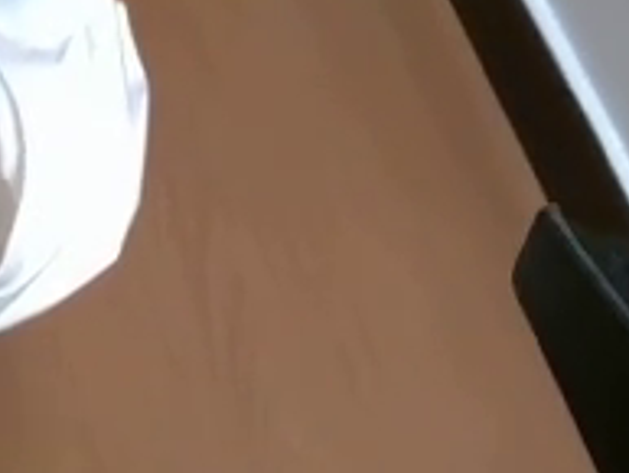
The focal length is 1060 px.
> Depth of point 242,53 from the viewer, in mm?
1019 mm
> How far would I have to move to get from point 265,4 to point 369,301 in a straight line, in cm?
31.6 cm
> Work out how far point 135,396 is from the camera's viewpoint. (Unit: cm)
84.3 cm
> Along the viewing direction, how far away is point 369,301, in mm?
938 mm
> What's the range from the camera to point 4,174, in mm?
510 mm
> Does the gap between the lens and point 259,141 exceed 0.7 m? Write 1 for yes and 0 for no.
1
